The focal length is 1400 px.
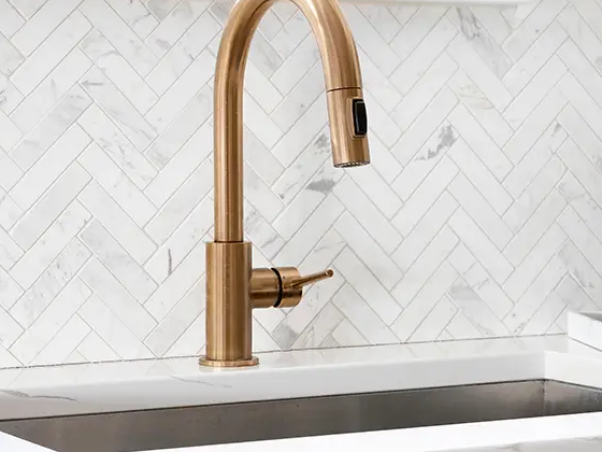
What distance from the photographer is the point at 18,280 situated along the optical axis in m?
1.44

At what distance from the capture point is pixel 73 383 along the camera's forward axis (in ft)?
4.39

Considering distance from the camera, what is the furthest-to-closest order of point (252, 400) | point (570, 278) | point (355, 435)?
point (570, 278) > point (252, 400) > point (355, 435)

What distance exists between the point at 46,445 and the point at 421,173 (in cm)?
53

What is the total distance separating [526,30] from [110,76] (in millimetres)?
492

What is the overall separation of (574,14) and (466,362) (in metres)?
0.45

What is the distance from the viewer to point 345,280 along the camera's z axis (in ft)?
5.10

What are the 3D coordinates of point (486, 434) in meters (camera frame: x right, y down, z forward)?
(0.14, 0.15, 1.03)

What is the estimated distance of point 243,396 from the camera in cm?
139

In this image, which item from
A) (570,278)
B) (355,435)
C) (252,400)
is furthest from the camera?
(570,278)

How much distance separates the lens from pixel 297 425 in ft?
4.60

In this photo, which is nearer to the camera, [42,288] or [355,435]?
[355,435]

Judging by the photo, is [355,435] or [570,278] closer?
[355,435]

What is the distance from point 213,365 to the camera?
141 cm

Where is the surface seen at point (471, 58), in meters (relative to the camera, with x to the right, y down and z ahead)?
(0.20, -0.19, 1.60)

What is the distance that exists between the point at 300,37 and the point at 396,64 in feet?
0.39

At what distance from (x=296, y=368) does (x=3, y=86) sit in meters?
0.41

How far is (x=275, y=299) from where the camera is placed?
1.42 metres

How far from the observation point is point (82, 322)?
4.80 ft

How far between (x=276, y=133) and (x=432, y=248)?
229mm

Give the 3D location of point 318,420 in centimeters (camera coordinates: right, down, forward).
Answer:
(2, 20, 142)

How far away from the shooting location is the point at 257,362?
4.63ft
